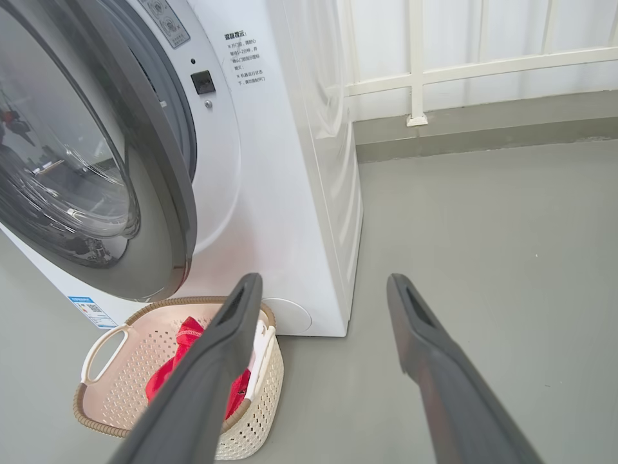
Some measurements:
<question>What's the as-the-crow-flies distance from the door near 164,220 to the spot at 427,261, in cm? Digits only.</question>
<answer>57.6</answer>
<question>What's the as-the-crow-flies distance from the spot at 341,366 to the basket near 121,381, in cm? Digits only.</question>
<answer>38.0</answer>
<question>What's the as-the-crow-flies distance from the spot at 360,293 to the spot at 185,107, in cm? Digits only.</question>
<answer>48.9</answer>
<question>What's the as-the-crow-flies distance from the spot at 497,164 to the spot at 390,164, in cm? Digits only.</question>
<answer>33.7</answer>
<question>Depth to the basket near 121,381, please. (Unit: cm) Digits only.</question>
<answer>54.2</answer>
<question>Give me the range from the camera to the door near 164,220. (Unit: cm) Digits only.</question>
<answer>31.4</answer>
